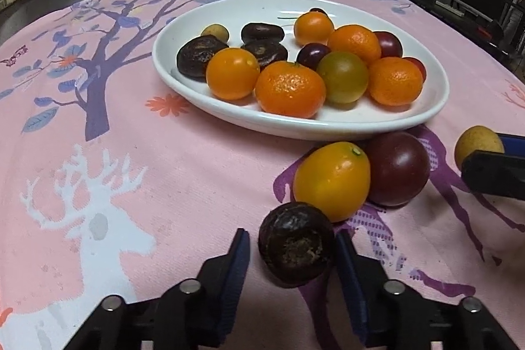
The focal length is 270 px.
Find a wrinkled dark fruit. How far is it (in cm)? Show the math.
Position in the image: (296, 235)
Edges: (264, 261), (330, 222)
Size in the image = √((330 − 264)² + (261 − 222)²) = 77 px
Real size ≈ 3.2 cm
Distance = focal length × real size / size in the image = 270 × 3.2 / 77 = 11.2 cm
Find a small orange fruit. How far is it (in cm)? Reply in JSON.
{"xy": [395, 78], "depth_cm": 16.9}
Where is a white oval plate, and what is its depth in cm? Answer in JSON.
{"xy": [334, 123], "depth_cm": 12.9}
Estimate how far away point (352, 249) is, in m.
0.101
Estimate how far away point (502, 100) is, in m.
0.252
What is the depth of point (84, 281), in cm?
9.8
